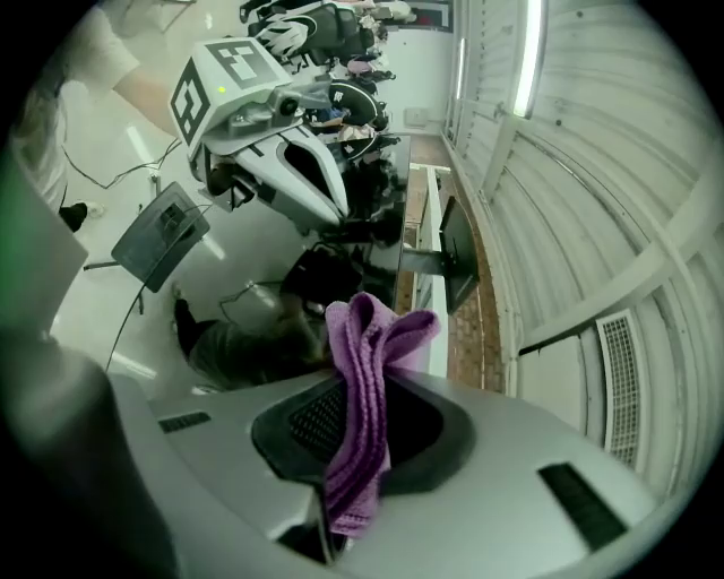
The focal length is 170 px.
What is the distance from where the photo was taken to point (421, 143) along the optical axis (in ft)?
11.38

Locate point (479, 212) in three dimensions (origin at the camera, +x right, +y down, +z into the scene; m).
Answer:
(1.308, -0.857, 1.667)

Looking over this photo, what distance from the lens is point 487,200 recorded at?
1.90 metres

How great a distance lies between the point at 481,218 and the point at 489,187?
0.73 m

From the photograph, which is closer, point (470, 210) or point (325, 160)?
point (325, 160)

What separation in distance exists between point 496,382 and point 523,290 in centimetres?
89.0

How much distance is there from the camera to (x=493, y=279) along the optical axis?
129.0cm

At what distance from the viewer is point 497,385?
34.99 inches

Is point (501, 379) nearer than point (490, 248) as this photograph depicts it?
Yes

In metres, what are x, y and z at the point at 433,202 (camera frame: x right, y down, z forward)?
(0.363, -0.442, 0.819)

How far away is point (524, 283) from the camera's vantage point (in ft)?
4.02

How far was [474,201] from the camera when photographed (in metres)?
1.79

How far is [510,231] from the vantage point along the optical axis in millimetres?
1494

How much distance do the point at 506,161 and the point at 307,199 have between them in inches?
104.93

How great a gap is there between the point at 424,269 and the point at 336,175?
28.2 centimetres

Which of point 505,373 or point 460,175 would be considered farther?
point 460,175

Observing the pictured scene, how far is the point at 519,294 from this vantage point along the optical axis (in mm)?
1262

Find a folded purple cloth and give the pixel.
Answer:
(369,350)
